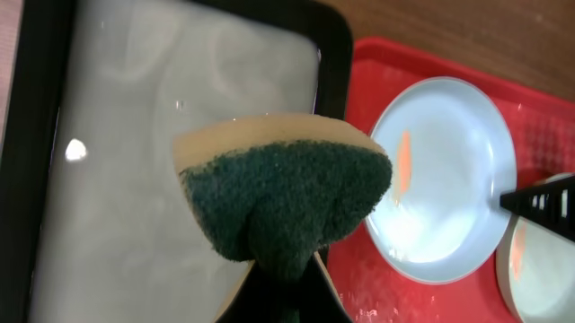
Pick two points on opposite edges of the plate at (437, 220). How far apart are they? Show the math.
Real size ≈ 19.5 cm
Opposite edges: (437, 283), (448, 77)
Apparent size = sqrt((448 - 437)^2 + (283 - 77)^2) = 206 px
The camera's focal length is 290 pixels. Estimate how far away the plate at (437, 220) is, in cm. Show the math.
Distance from the camera = focal length * real size / apparent size = 290 * 19.5 / 206 = 27.5 cm
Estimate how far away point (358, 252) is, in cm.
25.6
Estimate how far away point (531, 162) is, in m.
0.331
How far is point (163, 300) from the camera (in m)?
0.202
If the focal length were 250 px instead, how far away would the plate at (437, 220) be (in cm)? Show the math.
Distance from the camera = focal length * real size / apparent size = 250 * 19.5 / 206 = 23.7 cm
